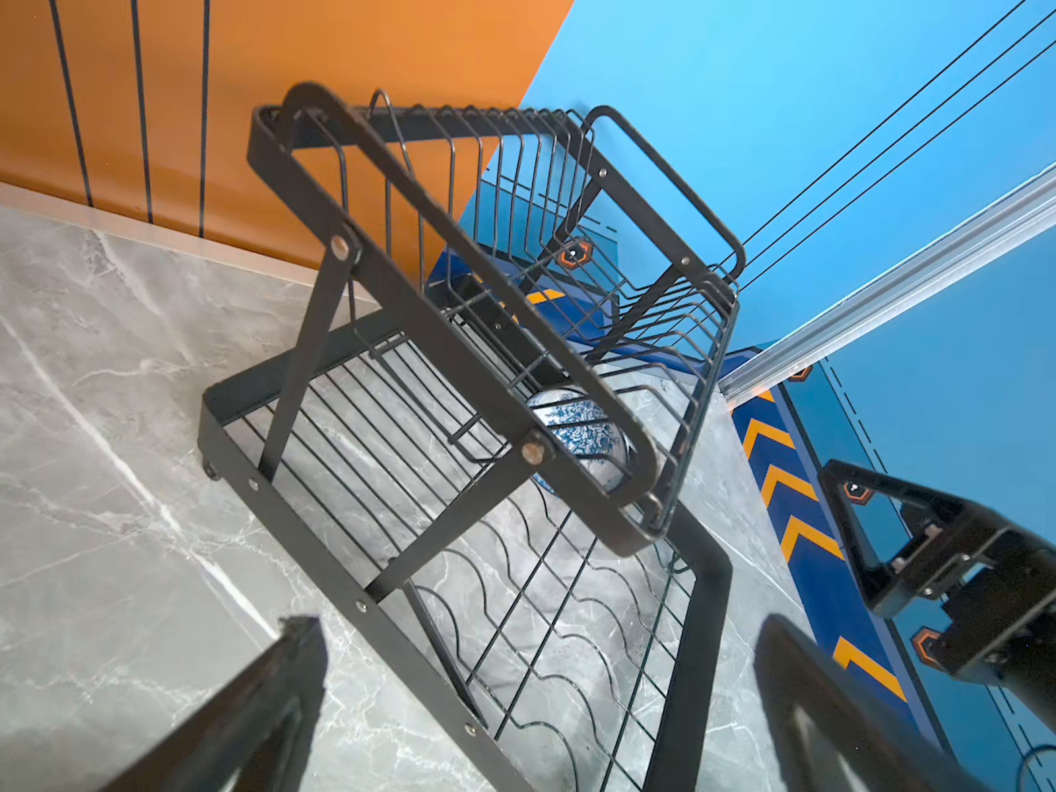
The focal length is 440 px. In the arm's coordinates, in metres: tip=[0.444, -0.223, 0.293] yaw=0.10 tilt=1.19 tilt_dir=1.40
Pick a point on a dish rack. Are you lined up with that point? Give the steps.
Dish rack: pixel (382, 443)
Spot straight below the gripper: (291, 714)
Error right in the image ≈ 0.015 m
Error up in the image ≈ 0.181 m
Image right, in the arm's axes = (cos(yaw), sin(yaw)) = (cos(0.10), sin(0.10)) = (0.995, 0.100)
Image up, in the arm's axes = (-sin(yaw), cos(yaw)) = (-0.100, 0.995)
Move = error right × image right + error up × image up = 0.015 × (0.995, 0.100) + 0.181 × (-0.100, 0.995) = (-0.003, 0.182) m
New position = tip + move = (0.444, -0.223) + (-0.003, 0.182) = (0.441, -0.041) m
Distance to move = √((-0.003)² + 0.182²) = 0.182 m
Lined up (within 0.02 m)? 0.182 ≥ 0.02, so no
